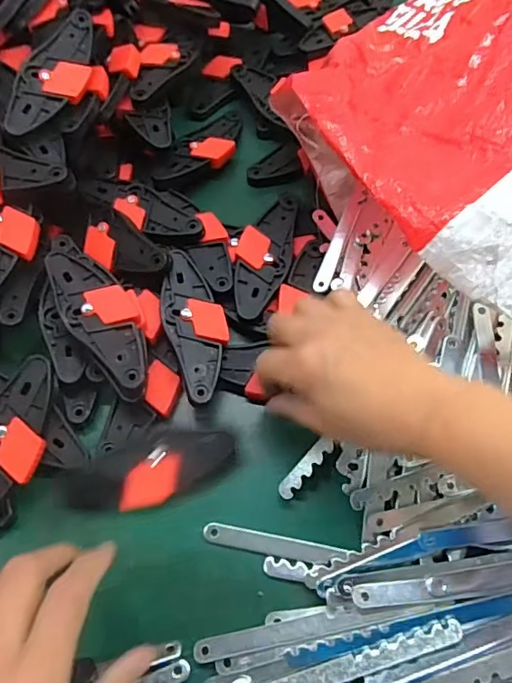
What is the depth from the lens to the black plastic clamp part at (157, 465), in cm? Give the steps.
Edge pixels: (67, 506), (233, 433)
Physical size across the view ≈ 12.6 cm
Size in pixels = √((233 − 67)² + (506 − 433)²) = 181 px
Focal length ≈ 530 px
Depth = focal length × physical size ÷ size in pixels = 530 × 12.6 ÷ 181 = 36.9 cm
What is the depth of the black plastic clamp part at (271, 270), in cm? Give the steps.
Edge pixels: (270, 208), (254, 324)
Physical size across the view ≈ 9.7 cm
Size in pixels = √((270 − 254)² + (324 − 208)²) = 117 px
Depth = focal length × physical size ÷ size in pixels = 530 × 9.7 ÷ 117 = 43.9 cm
